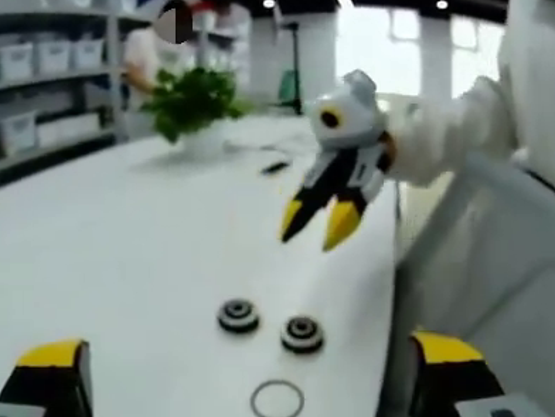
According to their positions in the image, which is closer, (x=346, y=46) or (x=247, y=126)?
(x=247, y=126)

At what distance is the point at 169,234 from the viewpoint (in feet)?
1.60

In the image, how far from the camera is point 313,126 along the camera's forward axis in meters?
0.34

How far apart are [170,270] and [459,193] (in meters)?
0.39

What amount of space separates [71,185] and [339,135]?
0.80 meters

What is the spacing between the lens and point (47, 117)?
82.32 inches

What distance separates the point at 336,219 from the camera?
0.28 m

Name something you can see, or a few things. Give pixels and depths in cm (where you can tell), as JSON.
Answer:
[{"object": "potted plant", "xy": [196, 109], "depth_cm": 85.5}, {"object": "ring", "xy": [278, 399]}]

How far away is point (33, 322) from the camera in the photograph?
259mm

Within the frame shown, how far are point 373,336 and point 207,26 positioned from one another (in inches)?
152.92

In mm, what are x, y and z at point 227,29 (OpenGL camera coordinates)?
(-670, 2602, -3792)

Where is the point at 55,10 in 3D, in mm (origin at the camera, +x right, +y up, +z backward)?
(-1611, 1495, -1433)

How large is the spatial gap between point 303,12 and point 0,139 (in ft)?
16.51

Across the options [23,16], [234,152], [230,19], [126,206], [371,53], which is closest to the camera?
[126,206]

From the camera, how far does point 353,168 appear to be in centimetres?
33.7

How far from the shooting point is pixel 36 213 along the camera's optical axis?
1.808ft

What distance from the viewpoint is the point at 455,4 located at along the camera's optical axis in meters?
3.57

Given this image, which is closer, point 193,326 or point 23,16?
point 193,326
